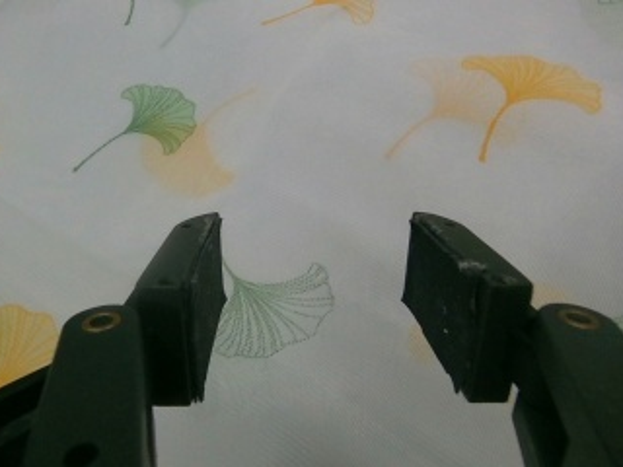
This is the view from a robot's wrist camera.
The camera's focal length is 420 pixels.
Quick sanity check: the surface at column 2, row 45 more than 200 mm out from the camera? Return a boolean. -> True
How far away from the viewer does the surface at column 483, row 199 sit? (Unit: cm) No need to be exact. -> About 16 cm.
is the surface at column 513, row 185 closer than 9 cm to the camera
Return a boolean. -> False
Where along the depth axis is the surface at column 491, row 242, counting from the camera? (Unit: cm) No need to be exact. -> About 15 cm.
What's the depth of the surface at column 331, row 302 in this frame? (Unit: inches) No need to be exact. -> About 6 in.
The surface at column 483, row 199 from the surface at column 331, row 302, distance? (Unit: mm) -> About 69 mm.
